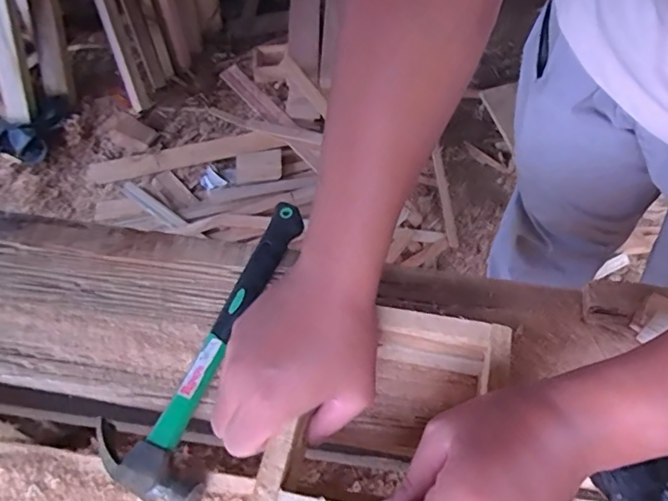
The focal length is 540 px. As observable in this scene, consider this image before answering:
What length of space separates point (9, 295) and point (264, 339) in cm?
28.9

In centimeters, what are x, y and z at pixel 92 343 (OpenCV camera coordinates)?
(-20.4, 7.8, 47.9)

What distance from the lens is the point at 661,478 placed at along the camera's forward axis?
1.064ft

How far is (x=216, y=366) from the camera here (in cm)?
44.9

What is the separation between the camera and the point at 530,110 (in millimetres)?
571

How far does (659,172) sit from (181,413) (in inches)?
18.79

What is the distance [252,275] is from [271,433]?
157mm

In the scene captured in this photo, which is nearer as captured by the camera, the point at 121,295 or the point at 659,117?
the point at 659,117

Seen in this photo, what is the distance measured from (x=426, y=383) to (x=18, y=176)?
52.96 inches

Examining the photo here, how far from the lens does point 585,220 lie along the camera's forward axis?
2.195ft

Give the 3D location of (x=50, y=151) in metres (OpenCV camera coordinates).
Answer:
(-0.740, -0.263, 1.463)

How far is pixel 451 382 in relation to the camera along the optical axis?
0.438 meters

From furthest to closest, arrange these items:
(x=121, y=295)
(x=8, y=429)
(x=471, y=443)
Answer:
(x=8, y=429), (x=121, y=295), (x=471, y=443)

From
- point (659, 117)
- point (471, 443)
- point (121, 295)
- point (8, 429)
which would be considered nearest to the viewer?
point (471, 443)

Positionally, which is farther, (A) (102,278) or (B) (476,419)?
(A) (102,278)

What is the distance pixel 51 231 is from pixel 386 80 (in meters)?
0.384

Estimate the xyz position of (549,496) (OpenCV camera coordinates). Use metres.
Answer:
(0.119, 0.136, 0.299)

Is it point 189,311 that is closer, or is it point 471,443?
point 471,443

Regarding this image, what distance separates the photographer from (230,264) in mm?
509

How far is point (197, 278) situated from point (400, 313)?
0.203 m

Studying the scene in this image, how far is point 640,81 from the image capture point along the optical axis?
44.4 cm

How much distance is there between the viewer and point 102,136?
1470mm

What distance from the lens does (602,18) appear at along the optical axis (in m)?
0.450
